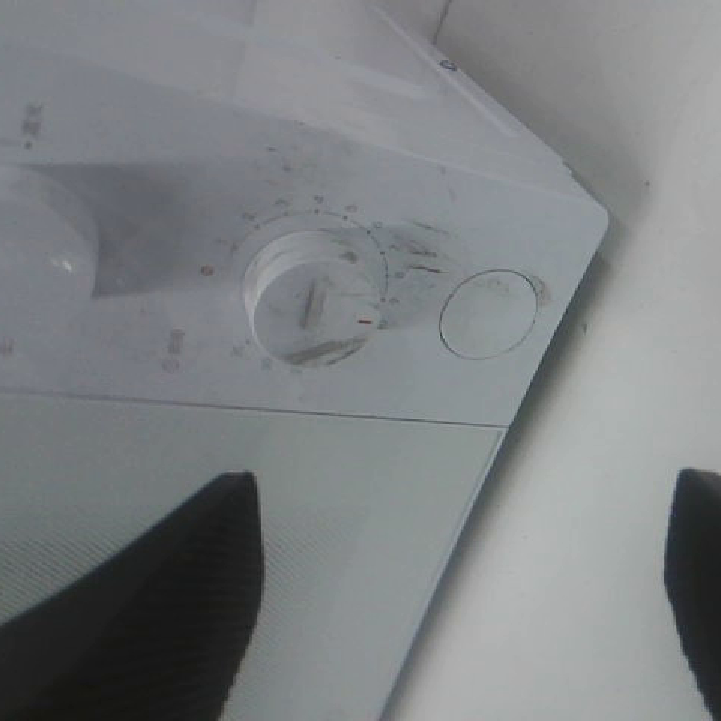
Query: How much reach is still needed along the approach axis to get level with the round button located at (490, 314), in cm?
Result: about 13.4 centimeters
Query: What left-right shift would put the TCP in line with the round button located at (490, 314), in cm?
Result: 1.3 centimeters to the right
